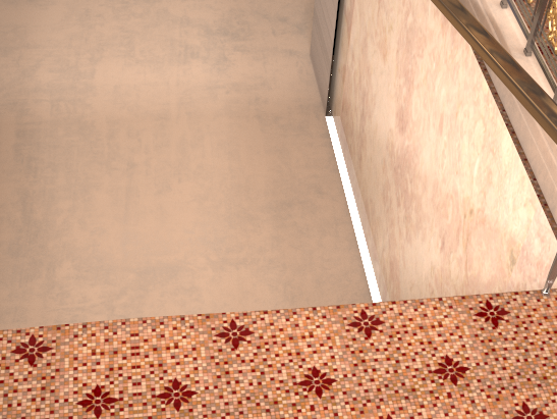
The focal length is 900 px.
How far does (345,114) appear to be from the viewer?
8.87 meters

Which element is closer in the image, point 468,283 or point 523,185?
point 523,185

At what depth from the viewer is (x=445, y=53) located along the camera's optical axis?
18.9ft

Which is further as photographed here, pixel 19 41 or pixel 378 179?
pixel 19 41

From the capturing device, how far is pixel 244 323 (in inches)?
149

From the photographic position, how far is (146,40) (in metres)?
10.3

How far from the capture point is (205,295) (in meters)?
7.74

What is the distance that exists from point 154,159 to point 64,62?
5.98 feet

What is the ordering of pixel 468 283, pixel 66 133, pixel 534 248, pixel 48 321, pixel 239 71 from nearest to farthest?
pixel 534 248
pixel 468 283
pixel 48 321
pixel 66 133
pixel 239 71

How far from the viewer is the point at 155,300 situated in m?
7.67

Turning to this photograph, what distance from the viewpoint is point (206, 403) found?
138 inches

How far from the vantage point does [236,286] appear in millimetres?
7821

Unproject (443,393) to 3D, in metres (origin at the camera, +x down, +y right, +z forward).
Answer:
(0.74, 0.67, 3.58)

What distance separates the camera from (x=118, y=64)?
9.96m

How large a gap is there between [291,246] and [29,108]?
3.20 metres

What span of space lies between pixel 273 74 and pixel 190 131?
1289 mm

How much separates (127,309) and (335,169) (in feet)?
8.54

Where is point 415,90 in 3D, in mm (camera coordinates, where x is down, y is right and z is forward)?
(-835, 974, 6456)

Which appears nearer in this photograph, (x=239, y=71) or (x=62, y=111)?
(x=62, y=111)

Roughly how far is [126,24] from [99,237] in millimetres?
3281

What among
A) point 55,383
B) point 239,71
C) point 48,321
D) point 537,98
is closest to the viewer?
point 55,383

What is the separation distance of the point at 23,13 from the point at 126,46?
4.29 feet

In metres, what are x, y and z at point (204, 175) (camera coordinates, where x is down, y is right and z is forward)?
(-0.32, -0.72, 8.80)
